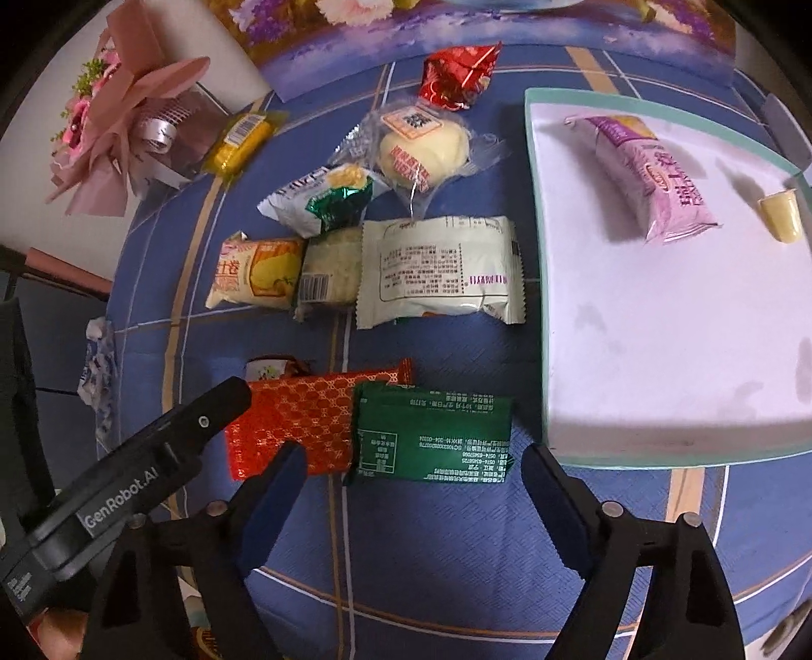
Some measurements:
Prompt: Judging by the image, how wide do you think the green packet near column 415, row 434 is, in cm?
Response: about 4.1cm

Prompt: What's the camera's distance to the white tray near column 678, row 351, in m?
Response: about 0.121m

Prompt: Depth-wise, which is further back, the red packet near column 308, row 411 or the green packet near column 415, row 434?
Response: the red packet

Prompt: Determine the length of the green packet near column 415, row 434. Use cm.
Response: about 7.0cm

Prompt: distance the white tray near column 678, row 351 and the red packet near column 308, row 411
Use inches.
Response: about 8.0in

